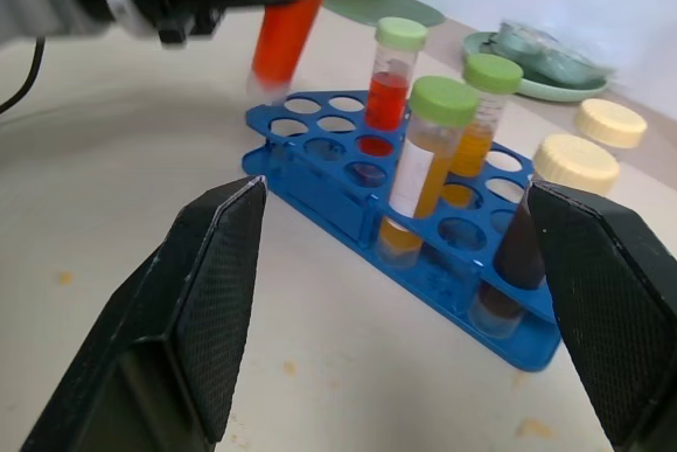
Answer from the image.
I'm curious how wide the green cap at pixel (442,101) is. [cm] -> The green cap at pixel (442,101) measures 3.2 centimetres across.
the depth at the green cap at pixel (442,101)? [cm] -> In this image, the depth of the green cap at pixel (442,101) is roughly 21.9 centimetres.
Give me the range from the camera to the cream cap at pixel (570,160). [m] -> In this image, the depth of the cream cap at pixel (570,160) is roughly 0.194 metres.
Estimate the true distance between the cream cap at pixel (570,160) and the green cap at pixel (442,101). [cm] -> The cream cap at pixel (570,160) and the green cap at pixel (442,101) are 6.2 centimetres apart.
